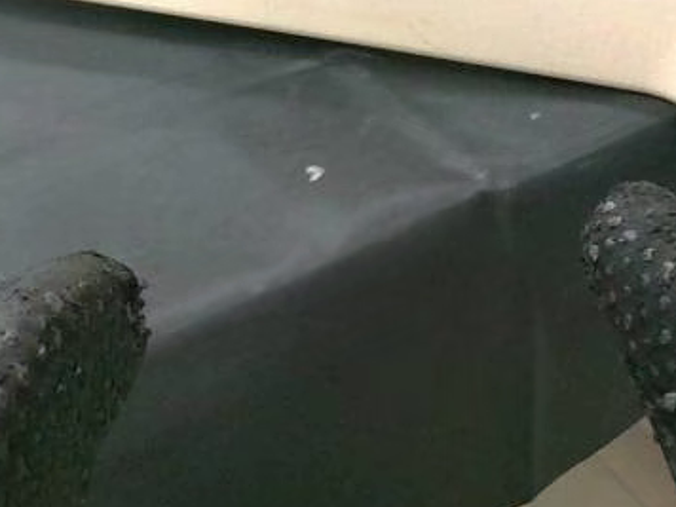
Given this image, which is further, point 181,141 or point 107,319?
point 181,141

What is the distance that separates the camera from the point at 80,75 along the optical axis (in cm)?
24.6

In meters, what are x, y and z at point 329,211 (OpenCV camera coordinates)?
(-0.003, -0.012, 0.209)

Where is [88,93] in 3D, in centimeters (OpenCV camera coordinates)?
(-8.0, -5.1, 24.0)

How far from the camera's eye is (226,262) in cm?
19.8

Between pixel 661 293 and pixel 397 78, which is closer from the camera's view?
pixel 661 293

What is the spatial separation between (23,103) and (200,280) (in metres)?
0.095

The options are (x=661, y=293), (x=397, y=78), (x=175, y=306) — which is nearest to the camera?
(x=661, y=293)

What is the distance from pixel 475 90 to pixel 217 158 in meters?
0.084

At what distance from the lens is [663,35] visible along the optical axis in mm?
227

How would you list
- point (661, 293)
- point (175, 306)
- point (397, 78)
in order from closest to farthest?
point (661, 293) → point (175, 306) → point (397, 78)

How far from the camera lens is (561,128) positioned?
9.03 inches

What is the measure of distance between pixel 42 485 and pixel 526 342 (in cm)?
20.2

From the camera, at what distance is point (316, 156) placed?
0.733 feet

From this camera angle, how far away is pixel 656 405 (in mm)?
87

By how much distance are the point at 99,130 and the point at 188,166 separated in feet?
0.108

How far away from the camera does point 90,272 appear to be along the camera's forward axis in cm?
8.9

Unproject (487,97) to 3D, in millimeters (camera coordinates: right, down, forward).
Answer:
(46, -49, 238)

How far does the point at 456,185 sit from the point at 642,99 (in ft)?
0.235

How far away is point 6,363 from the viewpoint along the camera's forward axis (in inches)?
2.68

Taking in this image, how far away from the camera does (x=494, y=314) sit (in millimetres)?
238

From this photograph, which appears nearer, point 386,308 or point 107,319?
point 107,319

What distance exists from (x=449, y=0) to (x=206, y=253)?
10.9 centimetres
